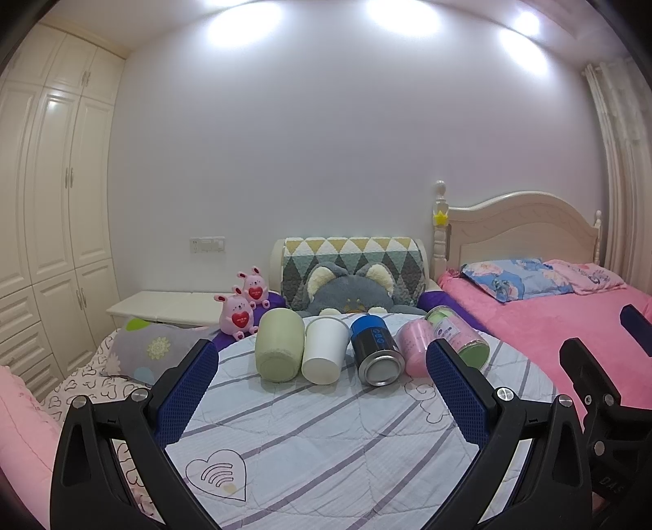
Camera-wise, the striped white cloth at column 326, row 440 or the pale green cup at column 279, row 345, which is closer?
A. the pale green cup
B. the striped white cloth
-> B. the striped white cloth
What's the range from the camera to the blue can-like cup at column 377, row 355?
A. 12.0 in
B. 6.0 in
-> A. 12.0 in
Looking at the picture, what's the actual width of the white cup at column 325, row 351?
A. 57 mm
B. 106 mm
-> A. 57 mm
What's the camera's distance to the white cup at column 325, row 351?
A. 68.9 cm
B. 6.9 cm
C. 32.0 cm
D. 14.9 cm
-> C. 32.0 cm
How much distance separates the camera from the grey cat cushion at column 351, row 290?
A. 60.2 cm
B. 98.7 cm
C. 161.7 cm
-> B. 98.7 cm
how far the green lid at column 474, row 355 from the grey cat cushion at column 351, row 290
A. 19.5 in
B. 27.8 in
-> B. 27.8 in
